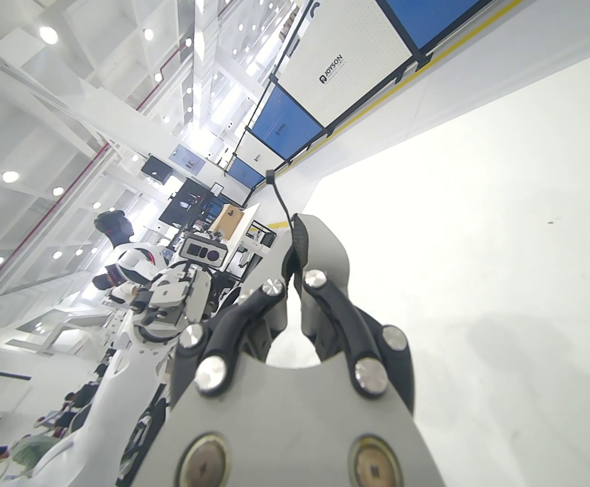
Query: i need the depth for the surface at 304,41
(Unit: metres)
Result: about 2.23 m
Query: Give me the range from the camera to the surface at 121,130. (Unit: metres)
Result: about 4.35 m
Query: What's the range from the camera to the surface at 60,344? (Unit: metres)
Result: about 4.45 m
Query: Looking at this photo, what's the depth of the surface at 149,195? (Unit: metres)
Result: about 5.40 m
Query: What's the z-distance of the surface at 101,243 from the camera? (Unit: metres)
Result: about 5.40 m
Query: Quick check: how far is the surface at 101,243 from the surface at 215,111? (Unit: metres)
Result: about 4.60 m
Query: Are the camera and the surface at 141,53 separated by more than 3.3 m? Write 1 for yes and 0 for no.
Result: 1
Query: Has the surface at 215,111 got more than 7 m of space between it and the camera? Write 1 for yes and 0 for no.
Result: 0
